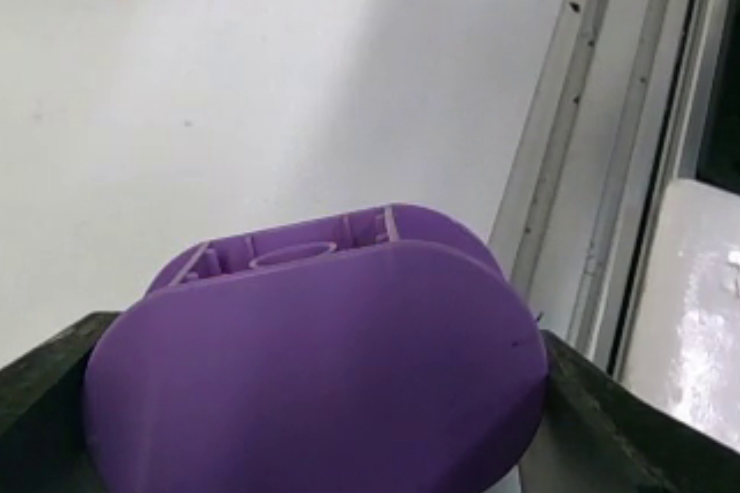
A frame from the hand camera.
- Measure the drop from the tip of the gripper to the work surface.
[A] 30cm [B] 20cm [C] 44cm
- B
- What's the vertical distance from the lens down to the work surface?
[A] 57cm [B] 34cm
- B
